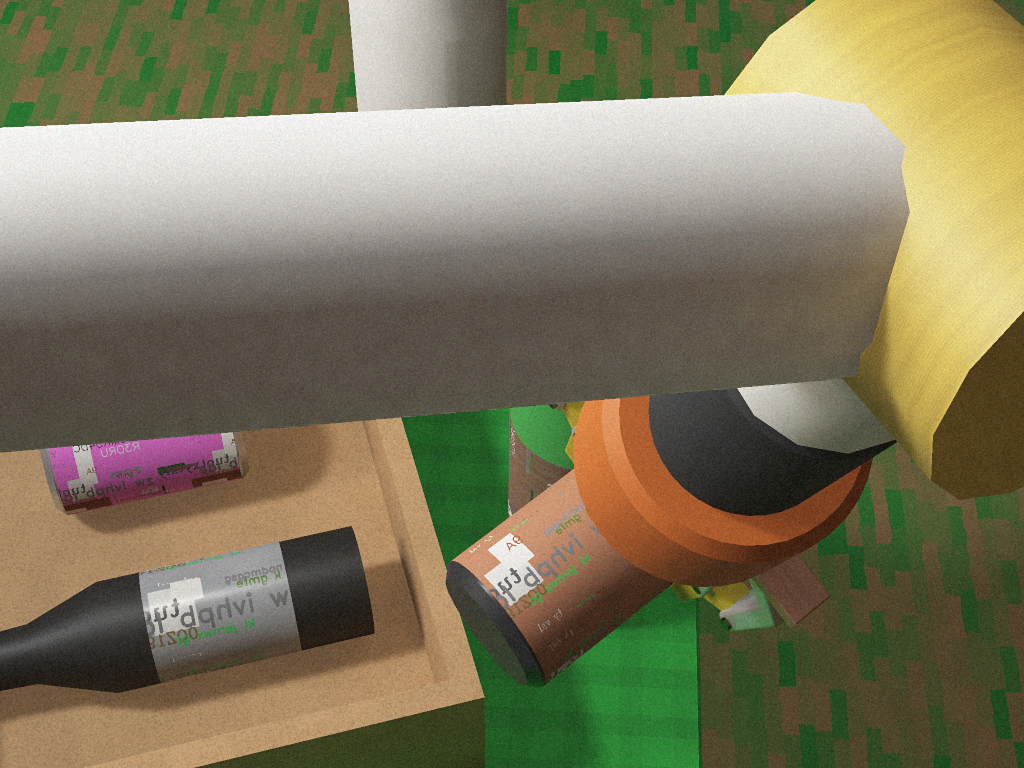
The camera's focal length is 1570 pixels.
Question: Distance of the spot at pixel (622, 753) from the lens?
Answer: It's 83.1 centimetres away.

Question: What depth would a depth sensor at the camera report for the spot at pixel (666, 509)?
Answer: Around 41.6 centimetres.

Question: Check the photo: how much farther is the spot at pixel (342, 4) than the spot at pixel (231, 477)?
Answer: Roughly 154.9 centimetres farther from the camera.

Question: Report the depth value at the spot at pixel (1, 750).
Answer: That's 82.5 centimetres.

